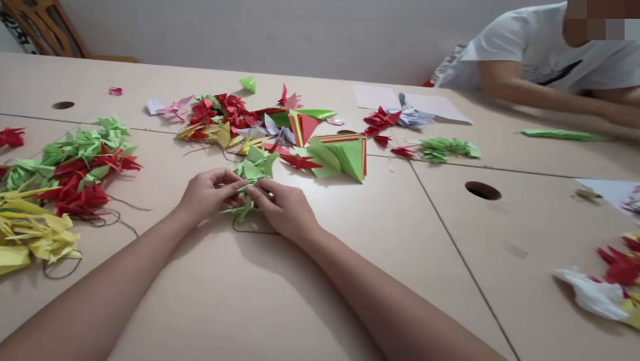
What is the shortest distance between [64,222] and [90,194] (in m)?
0.061

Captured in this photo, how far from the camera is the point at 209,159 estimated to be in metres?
0.488

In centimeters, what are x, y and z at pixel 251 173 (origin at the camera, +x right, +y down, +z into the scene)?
(-11.2, -1.5, 44.1)

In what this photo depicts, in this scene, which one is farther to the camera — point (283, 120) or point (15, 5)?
point (15, 5)

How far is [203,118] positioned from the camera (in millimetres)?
531

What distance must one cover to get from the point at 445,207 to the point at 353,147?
19.5 centimetres

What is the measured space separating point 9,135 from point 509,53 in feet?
4.389

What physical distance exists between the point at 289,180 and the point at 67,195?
0.367 meters

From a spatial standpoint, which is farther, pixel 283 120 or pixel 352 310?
pixel 283 120

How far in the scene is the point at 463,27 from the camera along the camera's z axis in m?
1.930

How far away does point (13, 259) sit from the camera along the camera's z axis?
0.241 meters

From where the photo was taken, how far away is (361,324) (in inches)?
12.97

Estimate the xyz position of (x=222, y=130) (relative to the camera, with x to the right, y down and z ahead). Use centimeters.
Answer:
(-19.0, -13.4, 50.8)

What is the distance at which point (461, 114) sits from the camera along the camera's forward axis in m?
0.912

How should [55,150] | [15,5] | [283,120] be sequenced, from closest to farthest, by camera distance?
1. [55,150]
2. [283,120]
3. [15,5]

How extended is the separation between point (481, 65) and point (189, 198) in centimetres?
105.1

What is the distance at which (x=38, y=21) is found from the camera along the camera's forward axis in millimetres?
1181

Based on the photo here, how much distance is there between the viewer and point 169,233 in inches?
11.87

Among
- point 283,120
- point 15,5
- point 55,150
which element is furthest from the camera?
point 15,5

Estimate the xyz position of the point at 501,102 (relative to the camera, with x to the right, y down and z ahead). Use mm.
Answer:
(529, -326, 1019)

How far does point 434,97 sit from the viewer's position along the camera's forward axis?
3.219 ft

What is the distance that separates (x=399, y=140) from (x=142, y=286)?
629 millimetres
